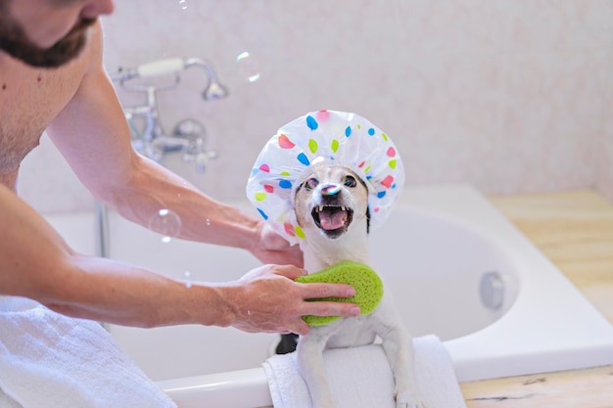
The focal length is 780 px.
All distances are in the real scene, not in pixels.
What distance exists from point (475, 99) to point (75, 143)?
3.32 feet

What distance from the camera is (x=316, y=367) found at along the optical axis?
3.39ft

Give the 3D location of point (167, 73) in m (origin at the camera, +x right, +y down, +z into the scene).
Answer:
(-0.28, -0.27, 1.59)

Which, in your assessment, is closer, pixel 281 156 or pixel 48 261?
pixel 48 261

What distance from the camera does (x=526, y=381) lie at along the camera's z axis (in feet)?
3.78

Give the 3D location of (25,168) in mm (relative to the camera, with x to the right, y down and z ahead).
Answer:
(-563, -71, 1562)

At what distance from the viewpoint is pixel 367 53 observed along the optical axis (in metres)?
1.72

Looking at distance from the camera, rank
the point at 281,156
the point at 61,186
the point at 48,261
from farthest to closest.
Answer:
the point at 61,186, the point at 281,156, the point at 48,261

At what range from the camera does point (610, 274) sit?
4.83 ft

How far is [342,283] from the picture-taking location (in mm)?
986

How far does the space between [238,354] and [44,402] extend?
0.44 metres

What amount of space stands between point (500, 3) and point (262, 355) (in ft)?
3.18

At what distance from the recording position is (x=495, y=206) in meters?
1.83

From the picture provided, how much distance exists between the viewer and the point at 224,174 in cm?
172

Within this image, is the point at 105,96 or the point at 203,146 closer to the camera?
the point at 105,96

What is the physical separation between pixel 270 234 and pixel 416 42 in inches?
30.2

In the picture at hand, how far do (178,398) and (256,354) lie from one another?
0.25m

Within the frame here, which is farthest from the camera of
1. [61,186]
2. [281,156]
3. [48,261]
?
[61,186]

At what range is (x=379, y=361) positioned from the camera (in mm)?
1058

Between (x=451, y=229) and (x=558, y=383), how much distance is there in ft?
1.92

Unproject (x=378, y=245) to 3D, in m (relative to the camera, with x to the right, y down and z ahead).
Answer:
(0.16, 0.09, 1.72)

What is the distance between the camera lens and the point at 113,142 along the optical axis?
1118 mm

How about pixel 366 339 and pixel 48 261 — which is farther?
pixel 366 339
